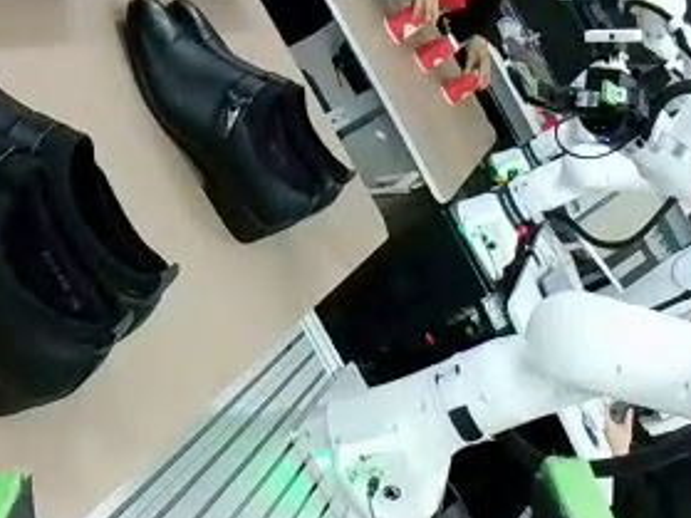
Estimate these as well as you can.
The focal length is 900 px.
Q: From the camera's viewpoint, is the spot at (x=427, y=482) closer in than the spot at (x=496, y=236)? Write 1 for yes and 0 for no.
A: 1
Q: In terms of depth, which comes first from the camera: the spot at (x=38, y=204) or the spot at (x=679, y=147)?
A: spot at (x=38, y=204)
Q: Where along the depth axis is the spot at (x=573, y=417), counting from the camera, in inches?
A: 86.6
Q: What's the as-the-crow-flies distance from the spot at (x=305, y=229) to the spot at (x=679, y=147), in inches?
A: 21.5
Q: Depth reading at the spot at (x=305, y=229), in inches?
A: 39.9
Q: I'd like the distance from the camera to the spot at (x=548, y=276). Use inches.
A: 105.8
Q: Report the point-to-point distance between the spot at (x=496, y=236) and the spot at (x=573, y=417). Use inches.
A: 19.5
